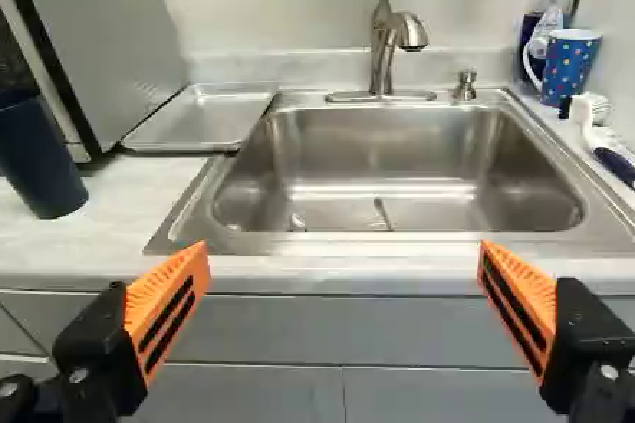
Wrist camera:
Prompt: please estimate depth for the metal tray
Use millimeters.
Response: 738mm

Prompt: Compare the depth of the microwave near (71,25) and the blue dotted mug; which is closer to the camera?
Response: The microwave

